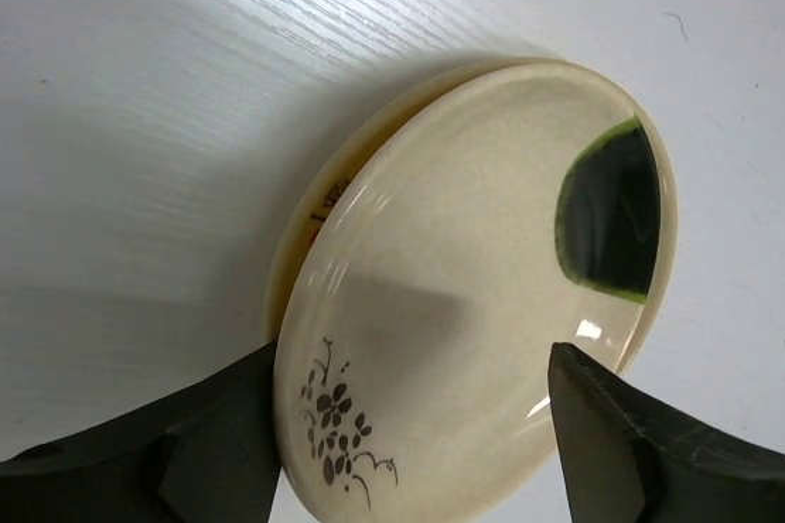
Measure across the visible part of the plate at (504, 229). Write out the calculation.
Physical size ~ 14.6 cm
Edge pixels: (298, 495), (634, 101)
Size in pixels = sqrt((634 - 298)**2 + (495 - 101)**2) = 518 px
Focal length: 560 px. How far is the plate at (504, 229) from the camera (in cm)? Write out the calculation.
Distance = focal length * physical size / size in pixels = 560 * 14.6 / 518 = 15.8 cm
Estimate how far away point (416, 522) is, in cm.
17.5
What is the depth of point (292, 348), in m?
0.127
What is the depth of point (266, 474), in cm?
12.5
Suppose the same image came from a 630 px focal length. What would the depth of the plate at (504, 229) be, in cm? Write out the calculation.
Distance = focal length * physical size / size in pixels = 630 * 14.6 / 518 = 17.8 cm
